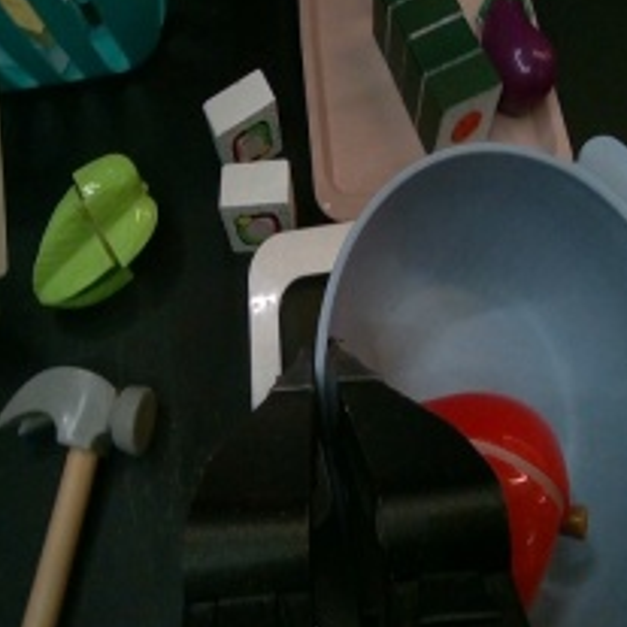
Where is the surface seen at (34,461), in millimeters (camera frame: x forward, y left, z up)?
(251, 148, -59)

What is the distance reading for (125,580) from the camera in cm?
23.1

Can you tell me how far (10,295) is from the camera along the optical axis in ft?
0.921

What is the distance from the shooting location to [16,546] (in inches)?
9.41

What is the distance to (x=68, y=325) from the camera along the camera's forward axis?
273 millimetres

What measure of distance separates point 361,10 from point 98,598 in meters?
0.316

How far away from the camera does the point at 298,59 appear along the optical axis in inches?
12.74

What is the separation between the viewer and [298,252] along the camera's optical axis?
240mm

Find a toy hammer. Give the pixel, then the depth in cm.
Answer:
(74,422), 22.9 cm

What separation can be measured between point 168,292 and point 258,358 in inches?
3.22

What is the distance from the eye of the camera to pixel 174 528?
23.7cm

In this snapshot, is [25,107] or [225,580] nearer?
[225,580]

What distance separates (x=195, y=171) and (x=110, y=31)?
0.079 meters

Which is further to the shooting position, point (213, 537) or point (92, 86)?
point (92, 86)

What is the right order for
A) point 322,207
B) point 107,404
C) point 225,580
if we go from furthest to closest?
point 322,207 → point 107,404 → point 225,580

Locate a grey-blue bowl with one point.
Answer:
(573,298)

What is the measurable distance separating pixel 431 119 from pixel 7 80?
27.3cm

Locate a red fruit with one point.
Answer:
(504, 464)

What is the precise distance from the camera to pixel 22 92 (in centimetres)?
32.7

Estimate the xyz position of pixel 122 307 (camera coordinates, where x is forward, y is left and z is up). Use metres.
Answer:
(0.275, 0.111, 0.003)
